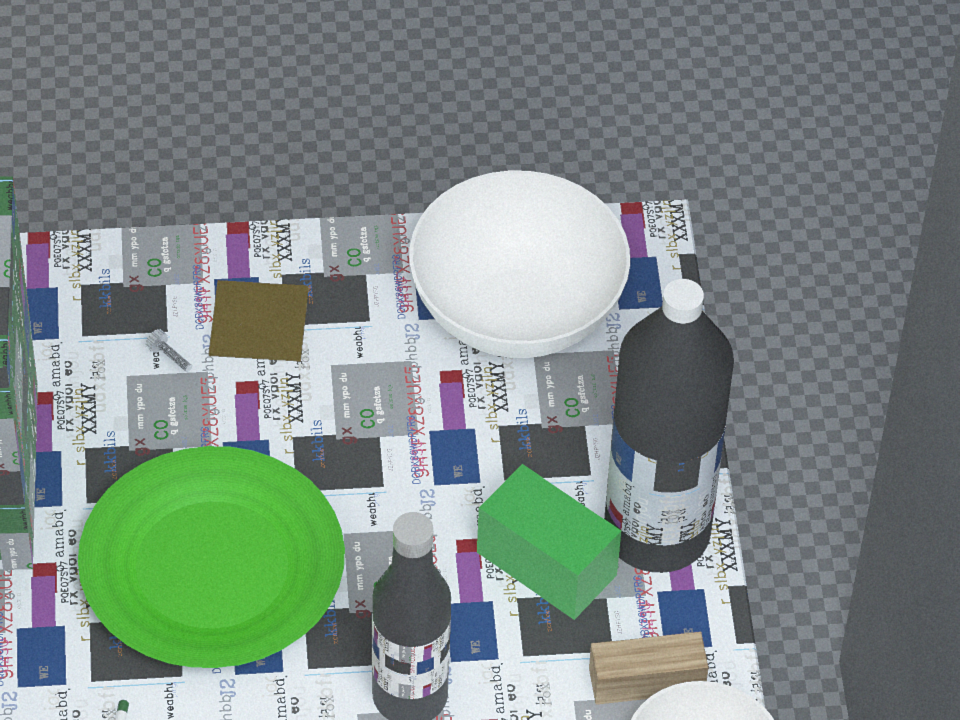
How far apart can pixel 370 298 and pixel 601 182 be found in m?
1.15

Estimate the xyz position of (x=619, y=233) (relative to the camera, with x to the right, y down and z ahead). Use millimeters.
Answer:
(118, -107, 3133)

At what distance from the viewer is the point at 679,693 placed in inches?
114.51

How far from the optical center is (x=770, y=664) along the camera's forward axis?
3901mm

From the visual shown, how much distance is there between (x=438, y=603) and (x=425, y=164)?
154.7 cm

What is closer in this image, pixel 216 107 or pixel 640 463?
pixel 640 463

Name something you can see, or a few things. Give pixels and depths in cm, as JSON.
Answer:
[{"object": "bottle", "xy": [411, 627], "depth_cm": 280.6}, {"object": "block", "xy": [548, 541], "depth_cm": 294.7}]

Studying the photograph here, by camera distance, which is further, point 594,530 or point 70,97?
point 70,97

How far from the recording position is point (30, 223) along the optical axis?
13.879ft

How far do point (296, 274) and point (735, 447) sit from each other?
3.281 feet

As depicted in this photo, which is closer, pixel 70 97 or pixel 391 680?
pixel 391 680

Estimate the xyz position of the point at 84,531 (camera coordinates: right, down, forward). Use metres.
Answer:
(-0.319, 0.138, 2.998)

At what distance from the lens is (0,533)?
295.3 cm

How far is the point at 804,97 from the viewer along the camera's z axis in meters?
4.37

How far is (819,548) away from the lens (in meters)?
3.99

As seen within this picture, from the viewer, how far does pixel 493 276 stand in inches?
125.29

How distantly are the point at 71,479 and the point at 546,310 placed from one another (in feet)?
1.41

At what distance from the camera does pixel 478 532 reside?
299.3 cm
